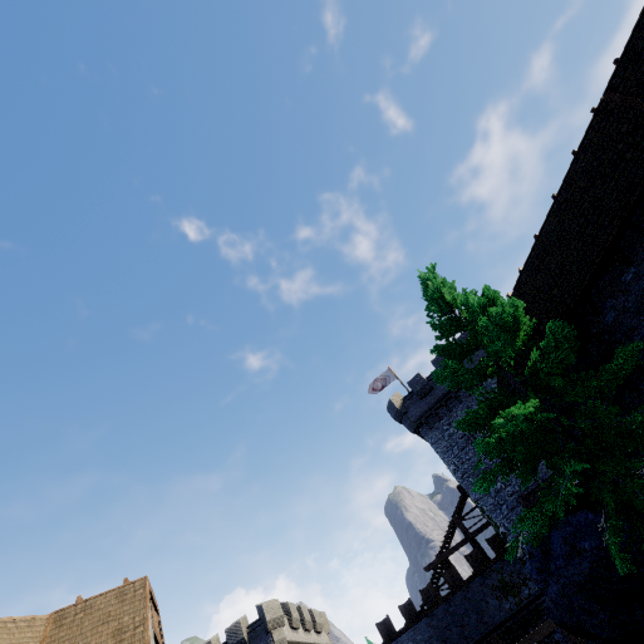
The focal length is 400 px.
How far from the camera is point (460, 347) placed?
10.5 meters

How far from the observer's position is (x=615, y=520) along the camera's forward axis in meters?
6.57

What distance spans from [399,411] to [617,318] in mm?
22680

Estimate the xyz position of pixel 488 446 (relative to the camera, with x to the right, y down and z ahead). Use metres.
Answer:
(3.39, 2.56, 7.83)

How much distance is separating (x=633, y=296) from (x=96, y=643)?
1791cm

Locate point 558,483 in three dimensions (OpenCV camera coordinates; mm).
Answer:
(4468, 3099, 7189)

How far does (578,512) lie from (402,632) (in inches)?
1006

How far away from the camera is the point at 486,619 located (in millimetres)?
23558

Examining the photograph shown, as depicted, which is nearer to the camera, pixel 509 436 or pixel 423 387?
pixel 509 436

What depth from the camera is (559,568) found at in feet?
24.8

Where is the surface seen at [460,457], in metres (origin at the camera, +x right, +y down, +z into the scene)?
(9.90, 9.84, 27.62)

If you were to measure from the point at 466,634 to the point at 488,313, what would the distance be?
2522cm

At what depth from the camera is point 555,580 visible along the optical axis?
25.0 feet

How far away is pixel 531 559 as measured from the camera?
29.8 feet

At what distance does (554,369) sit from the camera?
8.75 meters

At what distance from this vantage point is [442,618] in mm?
24719

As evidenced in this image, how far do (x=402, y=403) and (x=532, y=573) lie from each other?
22732 mm

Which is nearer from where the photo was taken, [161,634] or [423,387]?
[161,634]

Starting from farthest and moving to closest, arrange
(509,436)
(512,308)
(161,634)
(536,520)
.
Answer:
(161,634) > (512,308) > (509,436) > (536,520)

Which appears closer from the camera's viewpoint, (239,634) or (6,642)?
(6,642)

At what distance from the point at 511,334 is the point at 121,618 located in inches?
588

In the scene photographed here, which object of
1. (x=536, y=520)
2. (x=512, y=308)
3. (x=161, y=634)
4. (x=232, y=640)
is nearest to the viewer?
(x=536, y=520)

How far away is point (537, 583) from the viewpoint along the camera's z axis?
8.98m
